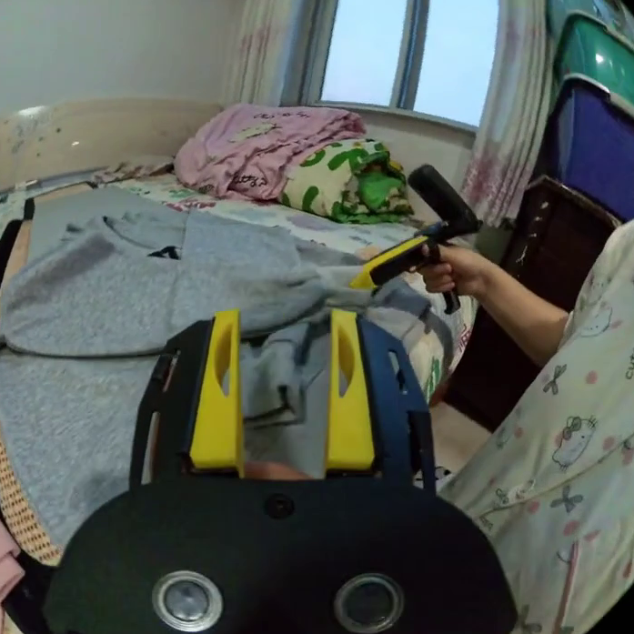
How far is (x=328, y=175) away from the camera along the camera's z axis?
1273 millimetres

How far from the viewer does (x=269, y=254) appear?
0.73m

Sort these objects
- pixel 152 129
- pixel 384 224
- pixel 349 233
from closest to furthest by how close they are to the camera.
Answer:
pixel 349 233 < pixel 384 224 < pixel 152 129

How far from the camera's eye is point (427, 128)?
5.528 feet

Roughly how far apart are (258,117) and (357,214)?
1.19 metres

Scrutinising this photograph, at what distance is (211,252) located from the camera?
0.66 metres

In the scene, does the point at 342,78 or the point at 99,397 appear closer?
the point at 99,397

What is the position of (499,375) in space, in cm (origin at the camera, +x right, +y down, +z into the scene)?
(99.7, 31.7, 119.7)

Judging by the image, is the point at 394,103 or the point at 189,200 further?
the point at 394,103

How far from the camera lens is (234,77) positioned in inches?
86.70

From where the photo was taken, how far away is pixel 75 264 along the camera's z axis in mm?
403

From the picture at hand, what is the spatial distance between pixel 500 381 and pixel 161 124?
392.1cm

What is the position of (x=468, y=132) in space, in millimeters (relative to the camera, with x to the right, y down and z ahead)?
(1229, -1389, 1500)

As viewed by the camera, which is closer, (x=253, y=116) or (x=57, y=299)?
(x=57, y=299)

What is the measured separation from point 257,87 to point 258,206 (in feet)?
6.75

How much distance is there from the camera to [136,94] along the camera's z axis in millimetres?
1696

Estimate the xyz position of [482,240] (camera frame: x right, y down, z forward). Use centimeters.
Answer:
(123.3, -53.9, 164.7)

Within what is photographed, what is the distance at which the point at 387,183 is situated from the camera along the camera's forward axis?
1626 mm

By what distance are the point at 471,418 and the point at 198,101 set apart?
13.711 ft

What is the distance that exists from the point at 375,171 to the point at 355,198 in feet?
1.24

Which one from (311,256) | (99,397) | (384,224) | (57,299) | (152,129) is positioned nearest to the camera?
(99,397)

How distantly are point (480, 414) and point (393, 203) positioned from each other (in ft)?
4.78

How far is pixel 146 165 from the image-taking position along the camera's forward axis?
170.5cm
